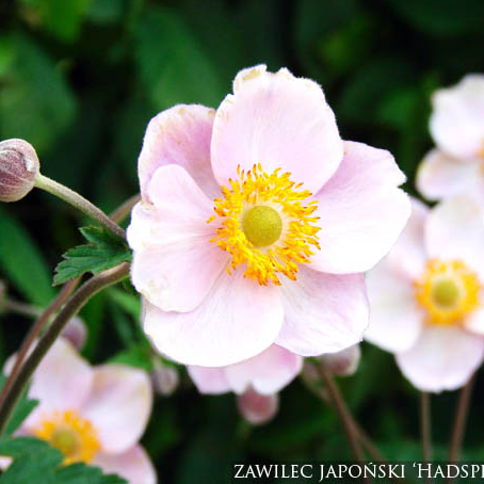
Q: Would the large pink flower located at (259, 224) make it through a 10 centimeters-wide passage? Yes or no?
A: yes
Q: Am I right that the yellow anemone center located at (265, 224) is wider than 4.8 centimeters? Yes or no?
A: no
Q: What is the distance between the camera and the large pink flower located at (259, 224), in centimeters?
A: around 30.9 centimeters
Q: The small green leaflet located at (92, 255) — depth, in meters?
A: around 0.277 meters
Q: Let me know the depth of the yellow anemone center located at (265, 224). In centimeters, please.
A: around 30.9 centimeters
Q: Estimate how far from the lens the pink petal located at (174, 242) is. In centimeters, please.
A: around 29.5 centimeters
